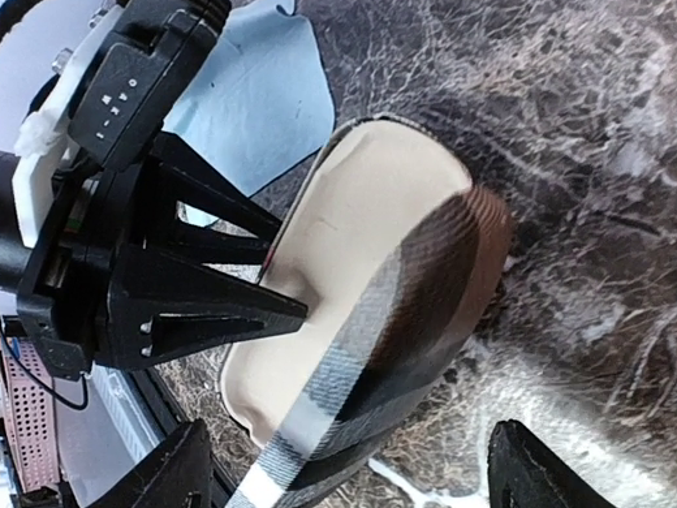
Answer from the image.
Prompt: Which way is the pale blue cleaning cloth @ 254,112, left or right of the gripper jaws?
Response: Left

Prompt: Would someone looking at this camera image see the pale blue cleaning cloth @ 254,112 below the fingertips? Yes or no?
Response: No

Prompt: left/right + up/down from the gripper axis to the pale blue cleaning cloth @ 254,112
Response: Left by 52 millimetres, then up by 39 millimetres

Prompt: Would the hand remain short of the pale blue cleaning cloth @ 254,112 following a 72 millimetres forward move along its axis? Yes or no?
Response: Yes

